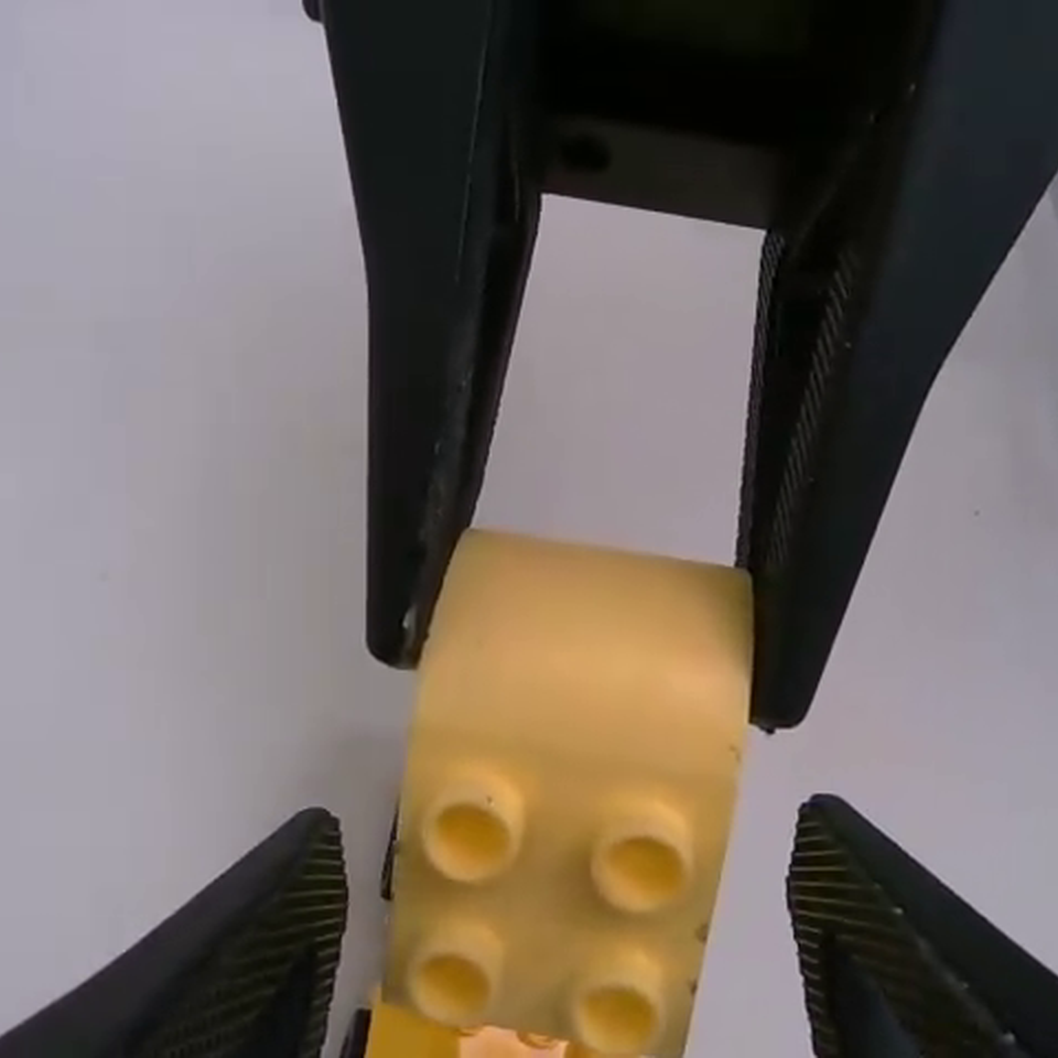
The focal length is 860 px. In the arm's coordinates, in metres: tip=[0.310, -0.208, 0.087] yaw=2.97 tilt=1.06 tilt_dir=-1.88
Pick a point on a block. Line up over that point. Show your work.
Block: at (571, 774)
Going straight down, the gripper lands at: (572, 849)
Offset right in the picture ~ -0.005 m
Offset up in the picture ~ 0.001 m
Picture right, in the arm's axes = (cos(yaw), sin(yaw)) = (cos(2.97), sin(2.97)) = (-0.985, 0.171)
Picture up, in the arm's axes = (-sin(yaw), cos(yaw)) = (-0.171, -0.985)
Move = offset right * picture right + offset up * picture up = -0.005 * (-0.985, 0.171) + 0.001 * (-0.171, -0.985) = (0.005, -0.002) m
New position = tip + move = (0.310, -0.208) + (0.005, -0.002) = (0.315, -0.210) m
Distance to move = sqrt(0.005**2 + (-0.002)**2) = 0.005 m
Lined up already (within 0.02 m)? 0.005 < 0.02, so yes
